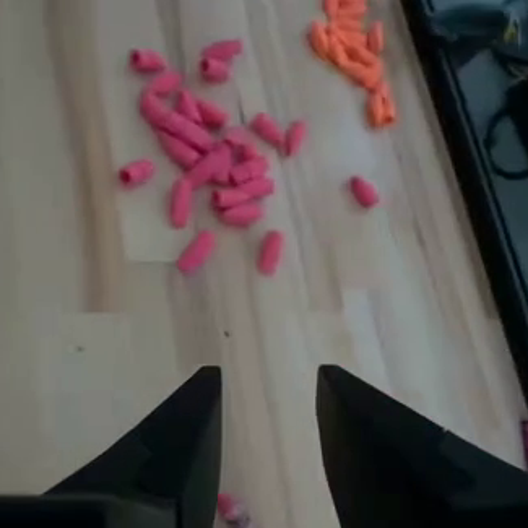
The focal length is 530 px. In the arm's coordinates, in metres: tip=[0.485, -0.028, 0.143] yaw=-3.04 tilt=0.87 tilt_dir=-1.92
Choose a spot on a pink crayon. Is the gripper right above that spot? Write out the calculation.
Pink crayon: pixel (137, 173)
Where the gripper would land: (93, 452)
Gap right in the image ≈ 0.006 m
Gap up in the image ≈ 0.140 m
Image right, in the arm's axes = (cos(yaw), sin(yaw)) = (cos(-3.04), sin(-3.04)) = (-0.995, -0.101)
Image up, in the arm's axes = (-sin(yaw), cos(yaw)) = (0.101, -0.995)
Move = gap right · image right + gap up · image up = 0.006 · (-0.995, -0.101) + 0.140 · (0.101, -0.995) = (0.008, -0.140) m
New position = tip + move = (0.485, -0.028) + (0.008, -0.140) = (0.493, -0.168) m
Distance to move = √(0.008² + (-0.140)²) = 0.140 m
Lined up (within 0.02 m)? 0.140 ≥ 0.02, so no
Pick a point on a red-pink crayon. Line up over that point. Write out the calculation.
Red-pink crayon: pixel (194, 257)
Where the gripper would land: (93, 452)
Gap right in the image ≈ 0.044 m
Gap up in the image ≈ 0.102 m
Image right, in the arm's axes = (cos(yaw), sin(yaw)) = (cos(-3.04), sin(-3.04)) = (-0.995, -0.101)
Image up, in the arm's axes = (-sin(yaw), cos(yaw)) = (0.101, -0.995)
Move = gap right · image right + gap up · image up = 0.044 · (-0.995, -0.101) + 0.102 · (0.101, -0.995) = (-0.033, -0.106) m
New position = tip + move = (0.485, -0.028) + (-0.033, -0.106) = (0.452, -0.134) m
Distance to move = √((-0.033)² + (-0.106)²) = 0.111 m
Lined up already (within 0.02 m)? 0.111 ≥ 0.02, so no
